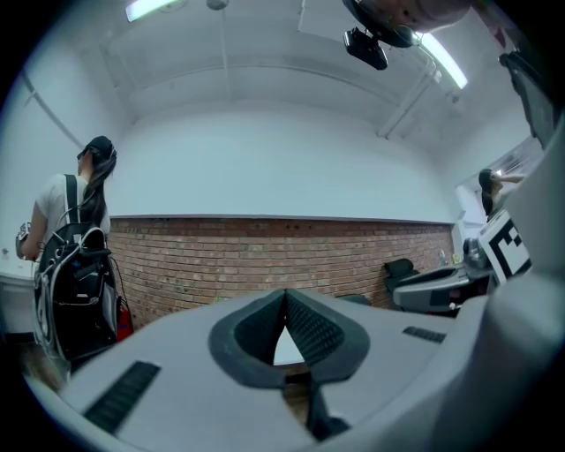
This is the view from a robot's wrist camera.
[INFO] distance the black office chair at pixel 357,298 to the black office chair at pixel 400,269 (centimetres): 51.6
